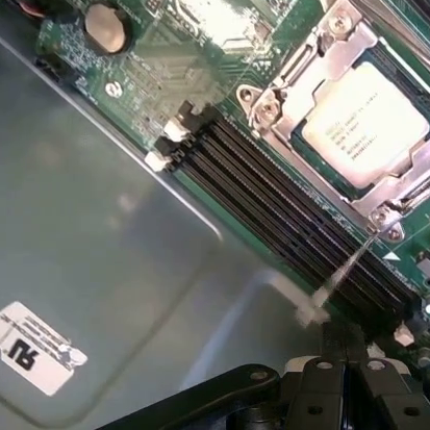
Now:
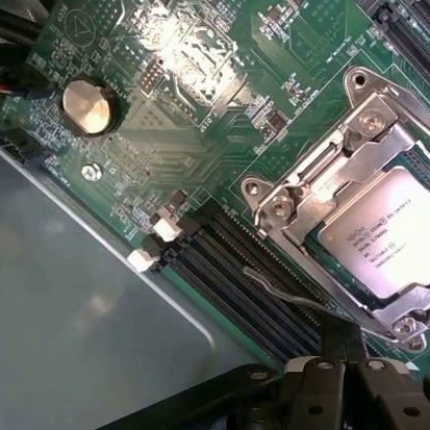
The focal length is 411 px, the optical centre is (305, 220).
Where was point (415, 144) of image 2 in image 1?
[379, 40]
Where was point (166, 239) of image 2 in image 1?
[174, 140]
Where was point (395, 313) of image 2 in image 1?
[372, 203]
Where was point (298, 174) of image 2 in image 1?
[281, 76]
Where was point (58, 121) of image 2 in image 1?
[84, 44]
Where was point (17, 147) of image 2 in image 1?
[52, 68]
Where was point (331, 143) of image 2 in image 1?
[307, 45]
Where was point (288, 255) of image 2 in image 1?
[279, 154]
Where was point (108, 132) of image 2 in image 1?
[125, 51]
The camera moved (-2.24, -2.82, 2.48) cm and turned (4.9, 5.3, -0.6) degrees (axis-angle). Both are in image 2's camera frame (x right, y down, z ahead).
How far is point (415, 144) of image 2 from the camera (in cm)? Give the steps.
Same point in image 1: (379, 40)
Lens distortion: small
With the camera's turn undone = (379, 40) rotated by (-4.9, -5.3, 0.6) degrees = (340, 83)
Shift in x = 340 - 415 = -75 px
Pixels from centre = 340 - 305 = 35 px
Depth = (focal length * move right - pixels from centre * move ahead) / shift = (411 * (-2.24) - 35 * 2.48) / (-75) = (-920.64 - 86.8) / (-75) = -1007.44 / (-75) = 13.4 cm
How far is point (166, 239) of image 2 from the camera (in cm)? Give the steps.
Same point in image 1: (174, 140)
Lens distortion: small
With the camera's turn undone = (174, 140) rotated by (-4.9, -5.3, 0.6) degrees = (133, 172)
Shift in y = 172 - 239 = -67 px
Pixels from centre = 172 - 220 = -48 px
Depth = (focal length * move down - pixels from centre * move ahead) / shift = (411 * (-2.82) - (-48) * 2.48) / (-67) = (-1159.02 - (-119.04)) / (-67) = -1039.98 / (-67) = 15.5 cm
